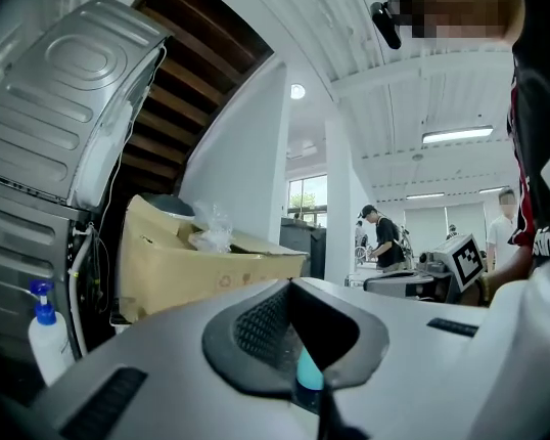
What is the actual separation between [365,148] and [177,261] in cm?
323.2

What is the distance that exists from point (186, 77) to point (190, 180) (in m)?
1.180

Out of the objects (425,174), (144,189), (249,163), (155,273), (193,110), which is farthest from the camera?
(425,174)

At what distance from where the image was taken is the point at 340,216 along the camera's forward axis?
1.427 metres

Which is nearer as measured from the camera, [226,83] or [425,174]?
[226,83]

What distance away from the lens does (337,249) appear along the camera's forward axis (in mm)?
1404

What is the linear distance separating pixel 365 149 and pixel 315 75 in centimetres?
199.2

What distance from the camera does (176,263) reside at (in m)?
0.284

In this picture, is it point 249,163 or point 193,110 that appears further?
point 193,110

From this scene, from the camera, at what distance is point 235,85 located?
1.165m

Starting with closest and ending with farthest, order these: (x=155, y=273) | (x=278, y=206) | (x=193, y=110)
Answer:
(x=155, y=273) < (x=278, y=206) < (x=193, y=110)

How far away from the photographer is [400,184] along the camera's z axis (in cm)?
358.9

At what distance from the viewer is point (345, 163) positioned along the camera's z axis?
1462 millimetres

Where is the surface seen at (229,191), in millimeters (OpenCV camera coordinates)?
(-348, -211, 1141)

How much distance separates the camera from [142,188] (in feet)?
5.246

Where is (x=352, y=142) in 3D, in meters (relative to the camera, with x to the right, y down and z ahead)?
(1.298, -1.292, 2.222)

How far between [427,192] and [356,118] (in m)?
3.434

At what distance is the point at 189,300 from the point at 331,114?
2.077 m

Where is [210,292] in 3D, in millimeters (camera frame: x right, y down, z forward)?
(-150, 168, 333)

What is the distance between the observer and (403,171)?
291.2 centimetres

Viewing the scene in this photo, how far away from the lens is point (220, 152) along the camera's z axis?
1.403 metres

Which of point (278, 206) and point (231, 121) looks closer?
point (278, 206)

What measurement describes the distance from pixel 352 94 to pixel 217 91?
1466 millimetres
